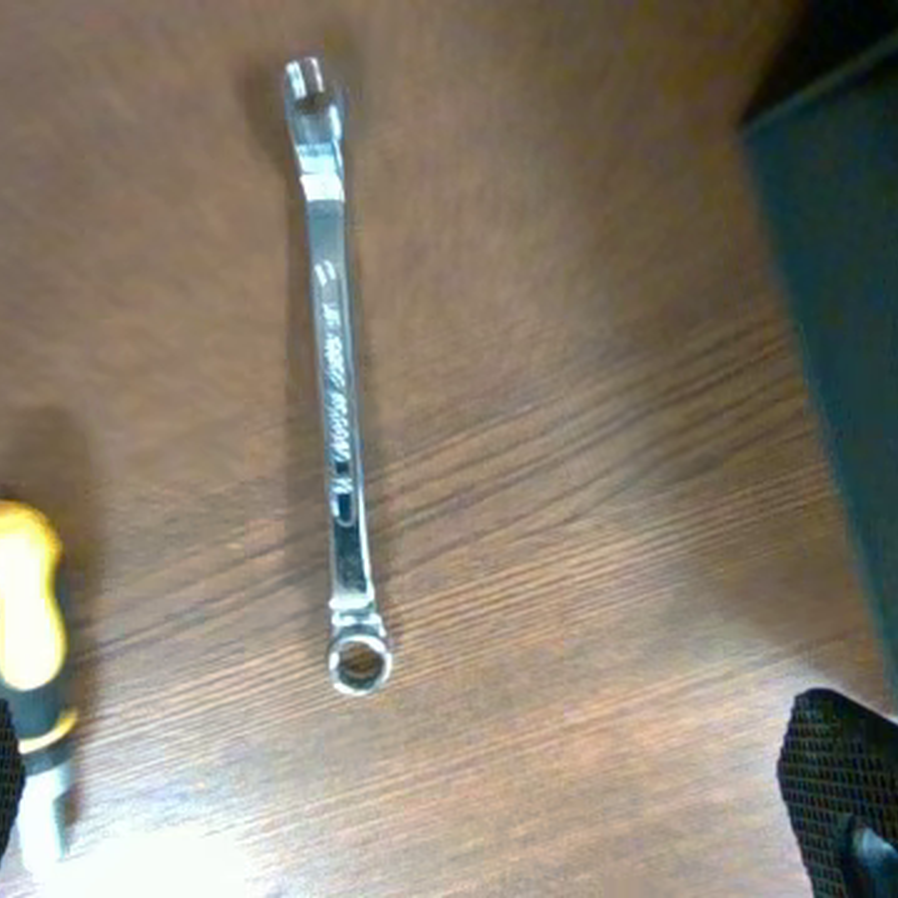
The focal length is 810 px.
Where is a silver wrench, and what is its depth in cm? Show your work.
Position in the image: (313, 96)
Endpoints: (312, 57), (362, 694)
Apparent size = sqrt((362 - 312)^2 + (694 - 57)^2) = 639 px
Physical size: about 17.2 cm
Distance from the camera = focal length * physical size / apparent size = 810 * 17.2 / 639 = 21.8 cm
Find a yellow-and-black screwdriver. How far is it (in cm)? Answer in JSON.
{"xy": [1, 577], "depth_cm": 20.3}
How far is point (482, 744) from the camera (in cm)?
24.2
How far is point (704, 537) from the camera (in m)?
0.23
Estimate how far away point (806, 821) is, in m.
0.09
